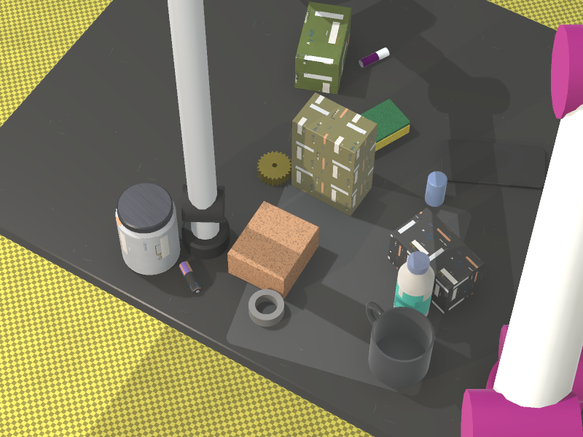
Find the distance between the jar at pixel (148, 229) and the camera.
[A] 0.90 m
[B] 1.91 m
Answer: B
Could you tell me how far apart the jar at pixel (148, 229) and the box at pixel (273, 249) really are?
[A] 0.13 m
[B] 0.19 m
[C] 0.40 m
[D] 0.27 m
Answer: B
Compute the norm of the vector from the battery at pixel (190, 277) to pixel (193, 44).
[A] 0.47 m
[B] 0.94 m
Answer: A
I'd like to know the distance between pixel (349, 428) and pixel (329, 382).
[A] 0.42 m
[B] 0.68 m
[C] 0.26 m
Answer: B
